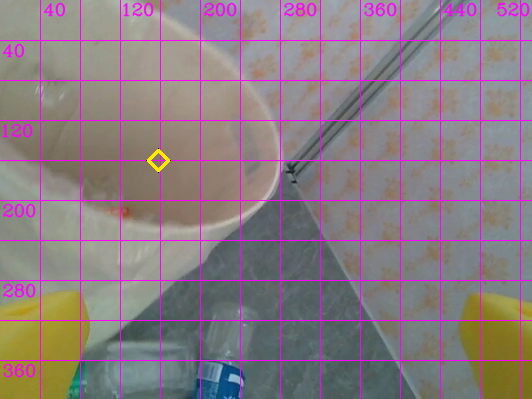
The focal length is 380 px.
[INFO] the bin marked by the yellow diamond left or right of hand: left
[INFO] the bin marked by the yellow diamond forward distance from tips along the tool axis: 0.349 m
